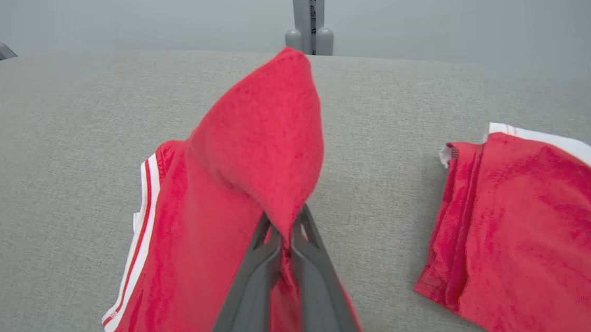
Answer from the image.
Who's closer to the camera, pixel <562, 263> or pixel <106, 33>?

pixel <562, 263>

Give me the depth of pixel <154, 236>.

20.4 centimetres

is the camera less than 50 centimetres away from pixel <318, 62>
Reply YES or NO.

YES

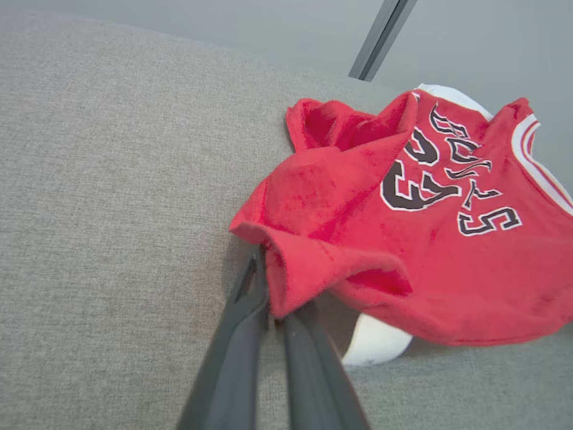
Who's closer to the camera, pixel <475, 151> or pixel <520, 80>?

pixel <475, 151>

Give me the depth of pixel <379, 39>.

65.9 centimetres

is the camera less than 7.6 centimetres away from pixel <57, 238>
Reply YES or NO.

NO

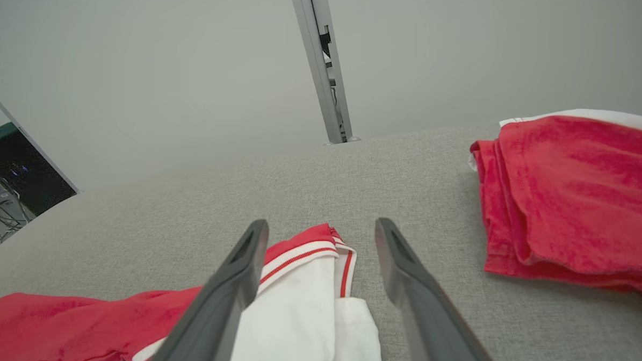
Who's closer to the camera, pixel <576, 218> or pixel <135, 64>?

pixel <576, 218>

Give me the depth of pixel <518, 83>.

58.6 centimetres

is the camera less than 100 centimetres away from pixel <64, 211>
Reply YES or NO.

YES

